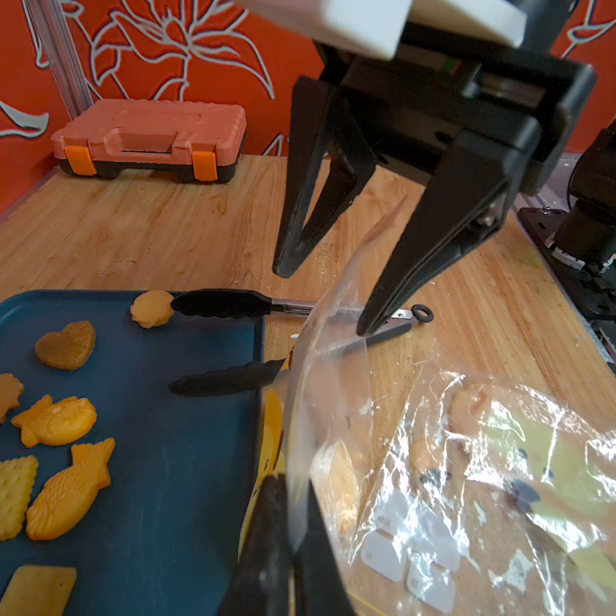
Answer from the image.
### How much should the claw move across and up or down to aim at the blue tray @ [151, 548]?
Left: 3.5 in, then down: 5.6 in

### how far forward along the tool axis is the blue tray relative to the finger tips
2.6 in

